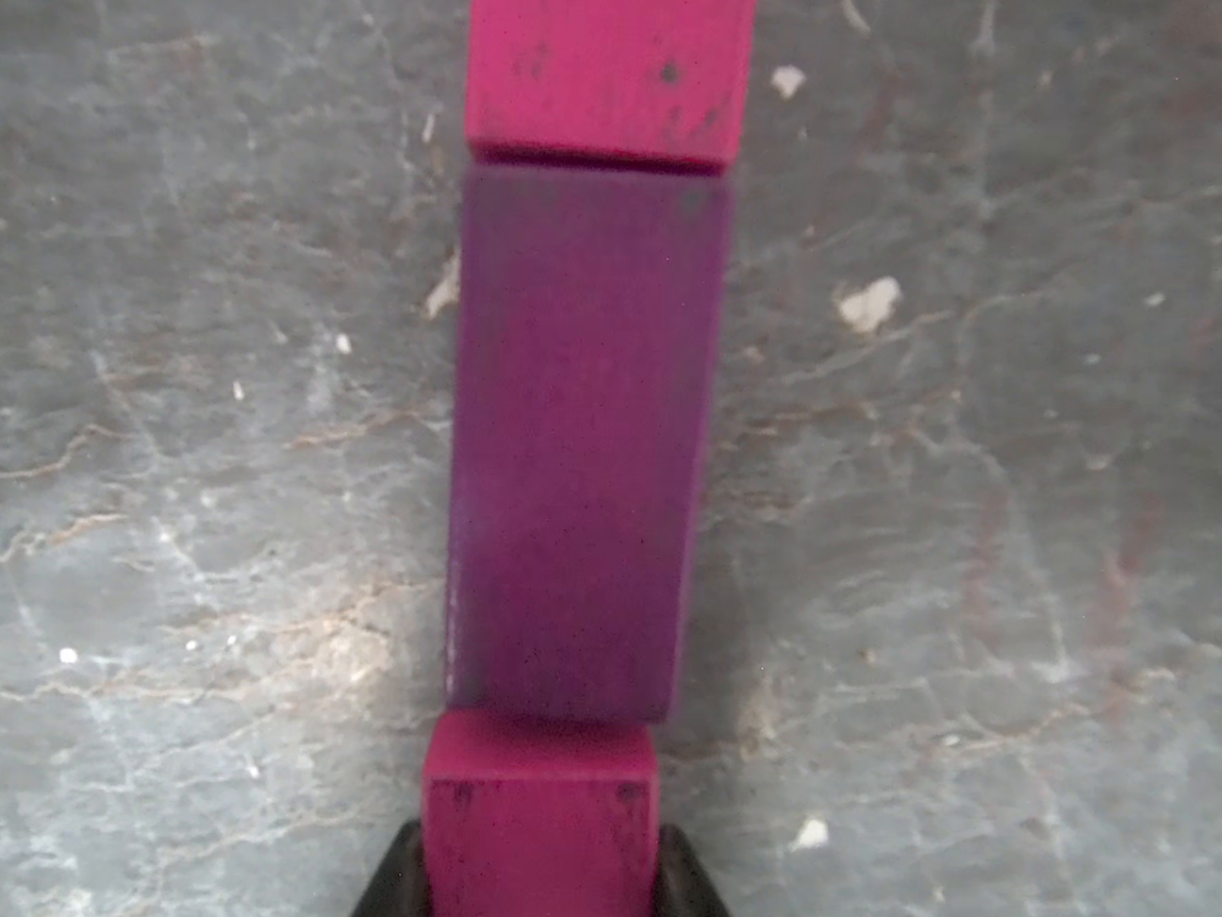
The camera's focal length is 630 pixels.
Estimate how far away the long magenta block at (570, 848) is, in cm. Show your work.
Real size ≈ 2.9 cm
Edges: (424, 848), (656, 848)
Size in the image = 656 − 424 = 232 px
Distance = focal length × real size / size in the image = 630 × 2.9 / 232 = 7.9 cm
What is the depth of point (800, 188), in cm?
7.9
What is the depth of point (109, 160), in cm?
8.1
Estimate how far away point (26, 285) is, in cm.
8.4
